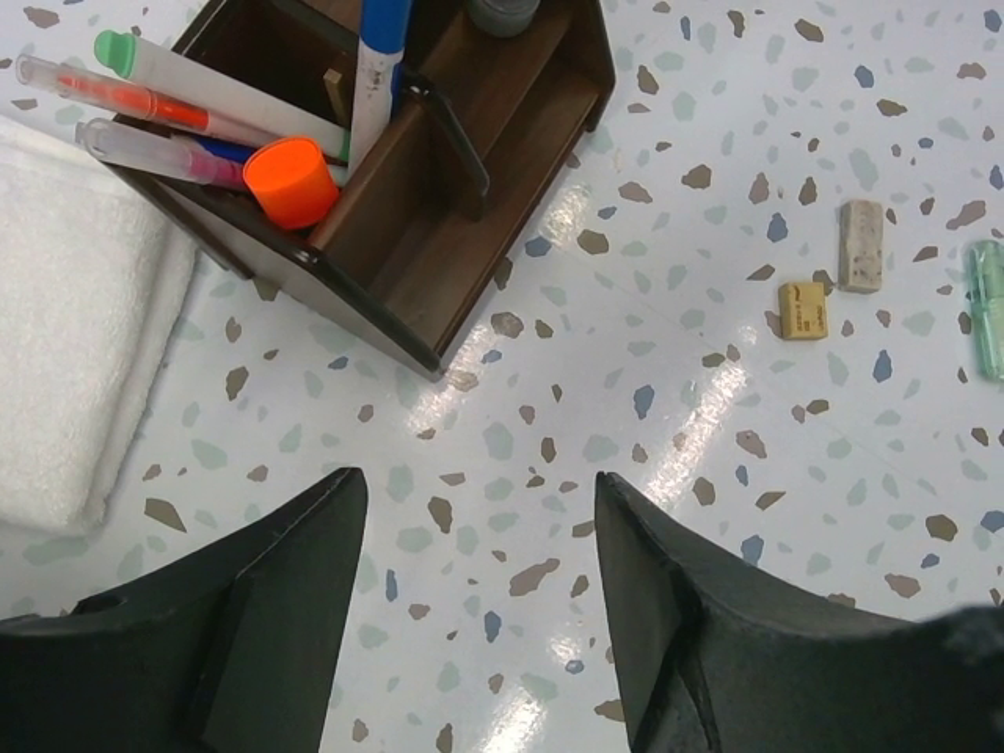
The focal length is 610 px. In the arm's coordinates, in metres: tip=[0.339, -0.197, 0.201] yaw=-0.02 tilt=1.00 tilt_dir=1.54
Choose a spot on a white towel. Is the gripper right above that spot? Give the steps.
White towel: at (96, 265)
Going straight down, the gripper lands at: (484, 480)
Error right in the image ≈ -0.193 m
Error up in the image ≈ 0.103 m
Image right, in the arm's axes = (cos(yaw), sin(yaw)) = (cos(-0.02), sin(-0.02)) = (1.000, -0.020)
Image up, in the arm's axes = (-sin(yaw), cos(yaw)) = (0.020, 1.000)
Move = error right * image right + error up * image up = -0.193 * (1.000, -0.020) + 0.103 * (0.020, 1.000) = (-0.191, 0.107) m
Goal = tip + move = (0.339, -0.197) + (-0.191, 0.107) = (0.148, -0.090) m
Length of the move = sqrt((-0.191)^2 + 0.107^2) = 0.219 m
Lined up (within 0.02 m)? 0.219 >= 0.02, so no
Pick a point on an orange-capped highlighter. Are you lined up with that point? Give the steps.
Orange-capped highlighter: at (287, 176)
Going straight down, the gripper lands at: (484, 480)
Error right in the image ≈ -0.064 m
Error up in the image ≈ 0.097 m
Image right, in the arm's axes = (cos(yaw), sin(yaw)) = (cos(-0.02), sin(-0.02)) = (1.000, -0.020)
Image up, in the arm's axes = (-sin(yaw), cos(yaw)) = (0.020, 1.000)
Move = error right * image right + error up * image up = -0.064 * (1.000, -0.020) + 0.097 * (0.020, 1.000) = (-0.062, 0.098) m
Goal = tip + move = (0.339, -0.197) + (-0.062, 0.098) = (0.277, -0.099) m
Length of the move = sqrt((-0.062)^2 + 0.098^2) = 0.116 m
Lined up (within 0.02 m)? 0.116 >= 0.02, so no
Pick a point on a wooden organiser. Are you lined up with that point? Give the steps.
Wooden organiser: at (399, 262)
Going straight down, the gripper lands at: (484, 480)
Error right in the image ≈ -0.043 m
Error up in the image ≈ 0.106 m
Image right, in the arm's axes = (cos(yaw), sin(yaw)) = (cos(-0.02), sin(-0.02)) = (1.000, -0.020)
Image up, in the arm's axes = (-sin(yaw), cos(yaw)) = (0.020, 1.000)
Move = error right * image right + error up * image up = -0.043 * (1.000, -0.020) + 0.106 * (0.020, 1.000) = (-0.041, 0.107) m
Goal = tip + move = (0.339, -0.197) + (-0.041, 0.107) = (0.298, -0.090) m
Length of the move = sqrt((-0.041)^2 + 0.107^2) = 0.115 m
Lined up (within 0.02 m)? 0.115 >= 0.02, so no
